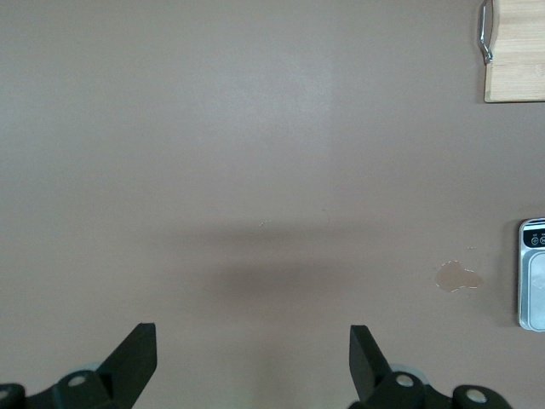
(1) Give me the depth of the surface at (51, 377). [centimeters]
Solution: 63.2 cm
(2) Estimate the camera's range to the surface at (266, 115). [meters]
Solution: 0.552 m
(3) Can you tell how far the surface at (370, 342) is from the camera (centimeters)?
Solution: 12.9 cm
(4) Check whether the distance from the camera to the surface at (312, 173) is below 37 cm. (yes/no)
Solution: No
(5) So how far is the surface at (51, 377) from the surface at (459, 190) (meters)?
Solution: 0.835 m
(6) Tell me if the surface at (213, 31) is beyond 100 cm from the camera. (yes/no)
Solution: No
